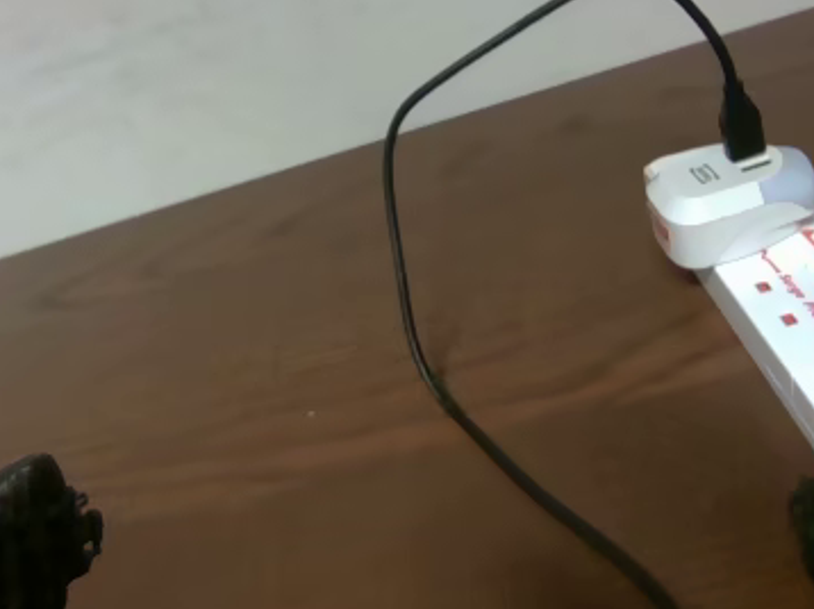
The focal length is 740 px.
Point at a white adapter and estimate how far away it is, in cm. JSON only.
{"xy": [726, 207], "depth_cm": 31.6}
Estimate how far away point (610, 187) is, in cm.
44.4
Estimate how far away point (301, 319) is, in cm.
43.0
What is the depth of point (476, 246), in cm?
43.8
